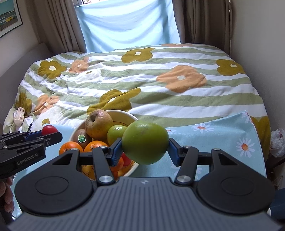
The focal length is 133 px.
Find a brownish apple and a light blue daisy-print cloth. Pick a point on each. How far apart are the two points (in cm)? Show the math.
Brownish apple: at (99, 124), depth: about 27.7 cm
Light blue daisy-print cloth: at (222, 135), depth: about 27.3 cm
Gap across the image: about 28.8 cm
Depth gap = 27.7 - 27.3 = 0.4 cm
Total distance = sqrt(gap across the image^2 + depth gap^2) = sqrt(28.8^2 + 0.4^2) = 28.8 cm
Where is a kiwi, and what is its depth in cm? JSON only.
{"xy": [81, 136], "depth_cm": 28.8}
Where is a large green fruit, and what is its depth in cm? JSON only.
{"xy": [145, 142], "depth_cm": 11.6}
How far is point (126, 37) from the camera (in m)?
1.34
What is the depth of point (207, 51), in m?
0.93
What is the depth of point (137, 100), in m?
0.64
